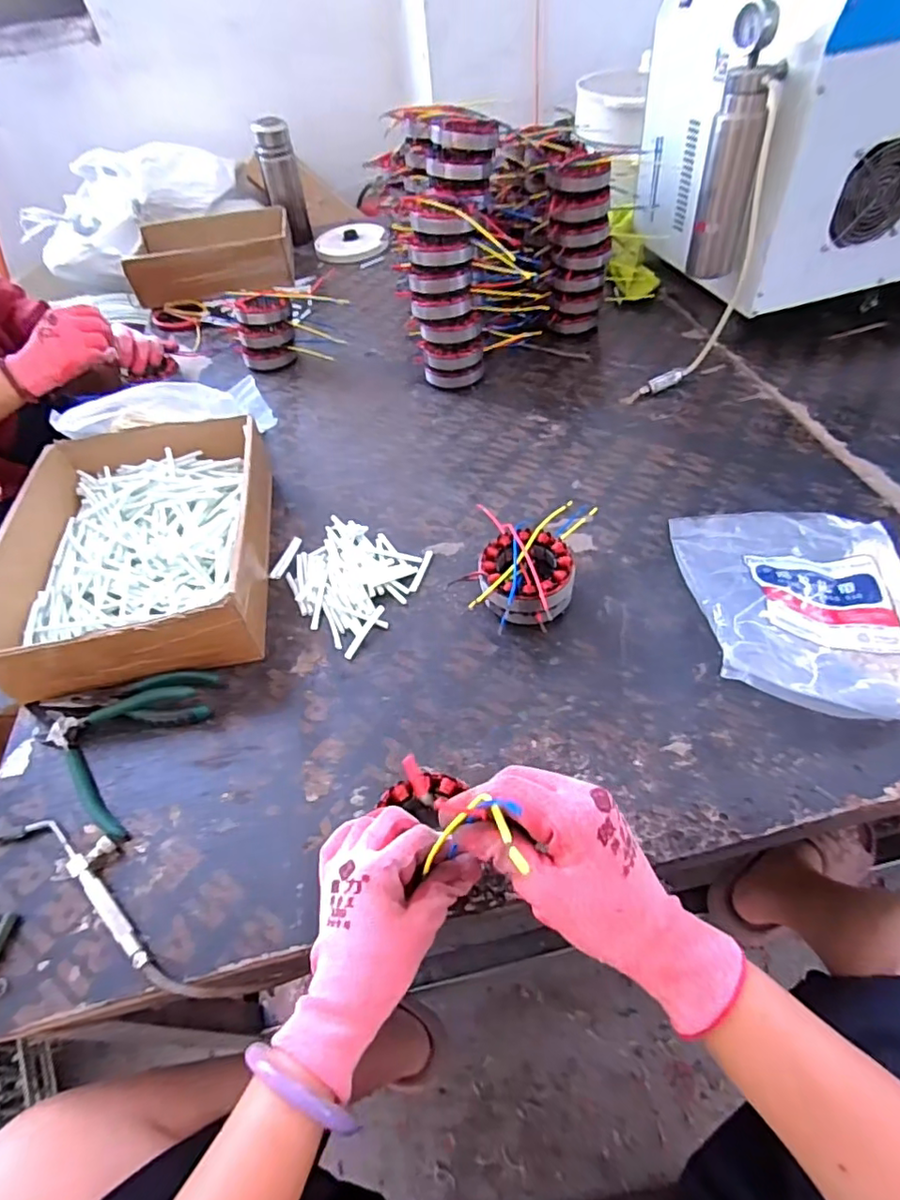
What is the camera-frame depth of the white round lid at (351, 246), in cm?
124.3
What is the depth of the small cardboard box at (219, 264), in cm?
114.6
